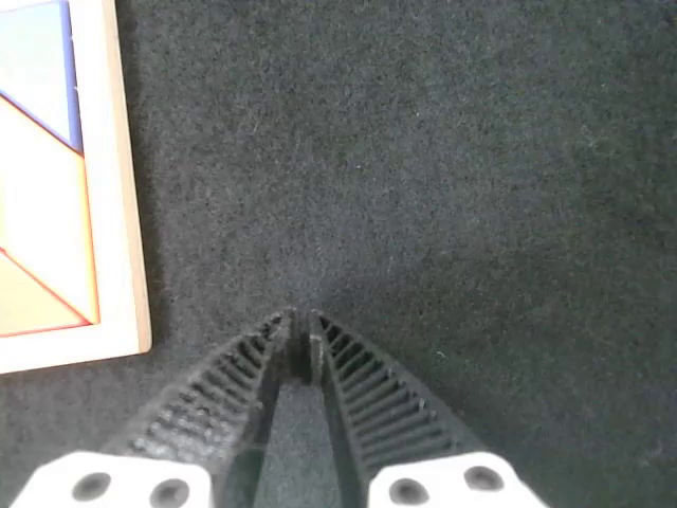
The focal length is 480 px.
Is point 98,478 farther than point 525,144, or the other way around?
point 525,144

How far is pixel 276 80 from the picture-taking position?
14.7 cm

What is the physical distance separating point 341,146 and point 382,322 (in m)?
0.053

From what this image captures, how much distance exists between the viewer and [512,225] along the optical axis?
140 millimetres

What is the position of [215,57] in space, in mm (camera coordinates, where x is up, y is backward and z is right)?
(59, -150, -36)

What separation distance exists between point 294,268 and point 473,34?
8.8 cm

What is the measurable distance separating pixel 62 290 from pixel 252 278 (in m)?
0.057

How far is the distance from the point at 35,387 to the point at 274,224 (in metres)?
0.089

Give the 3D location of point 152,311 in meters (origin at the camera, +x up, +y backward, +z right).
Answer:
(-0.020, -0.146, -0.054)

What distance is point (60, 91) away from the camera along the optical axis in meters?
0.148

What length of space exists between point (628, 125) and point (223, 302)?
0.421ft

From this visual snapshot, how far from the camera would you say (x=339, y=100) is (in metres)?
0.144

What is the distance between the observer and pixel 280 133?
14.3 centimetres

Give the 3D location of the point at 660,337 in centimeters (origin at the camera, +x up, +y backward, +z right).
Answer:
(-2.5, -13.5, 9.2)

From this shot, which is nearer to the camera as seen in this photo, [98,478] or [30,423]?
[98,478]

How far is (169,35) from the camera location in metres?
0.148

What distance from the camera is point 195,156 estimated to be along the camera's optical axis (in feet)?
0.475

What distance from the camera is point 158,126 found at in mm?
146

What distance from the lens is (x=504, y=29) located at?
14.3 cm

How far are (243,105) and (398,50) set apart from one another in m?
0.049
